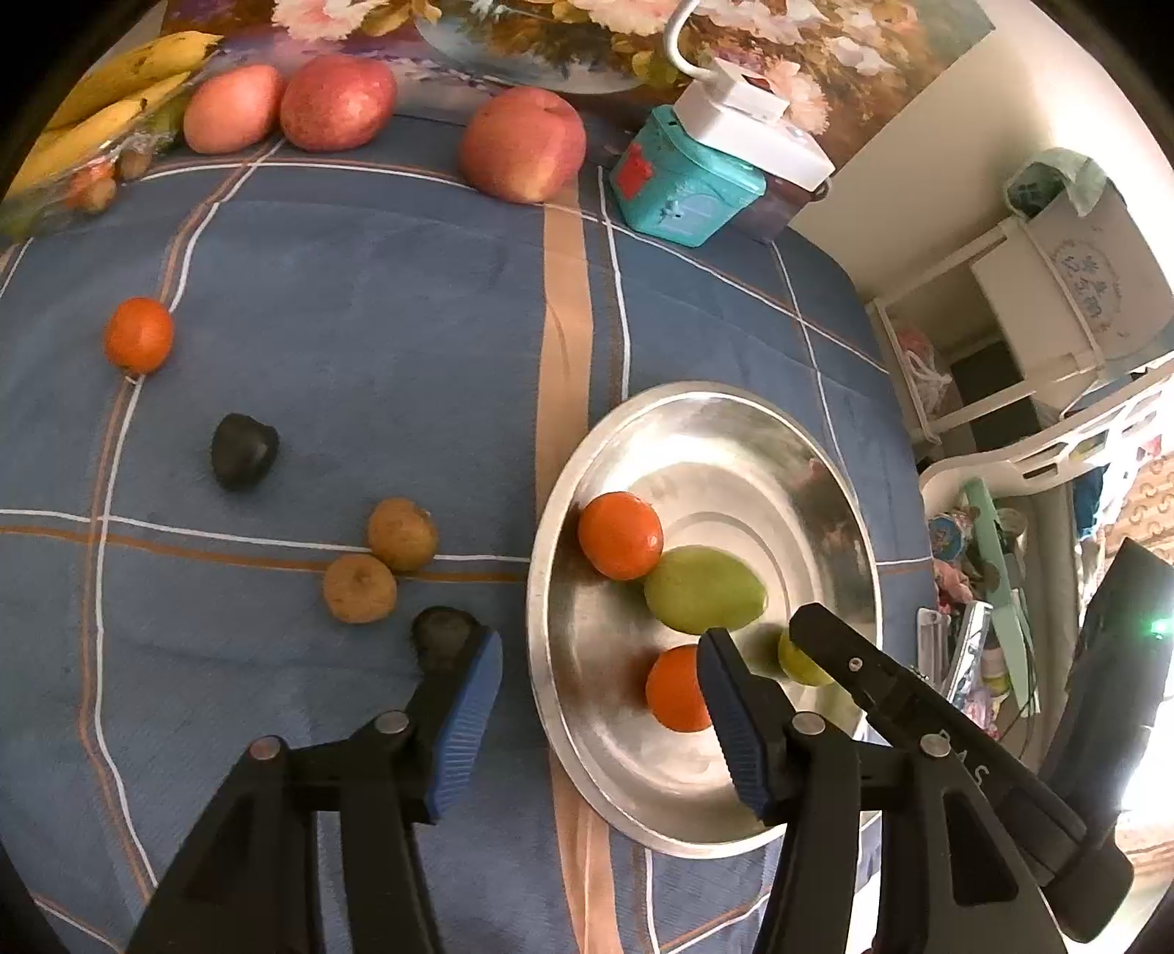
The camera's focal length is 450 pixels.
- Hey, in this wrist-cam shot, is the teal box @ (679, 190) down or up from the tangerine @ (621, 538)?
- Up.
- If the fingers spread to 2 cm, is the tangerine @ (621, 538) too wide for them? Reply YES or NO.
- YES.
- is the teal box @ (679, 190) down or up from the green fruit @ (698, 588) in the photo? one word answer
- Up.
- To head to the steel bowl @ (731, 475), should the teal box @ (679, 190) move down or up in the image?
- Down.
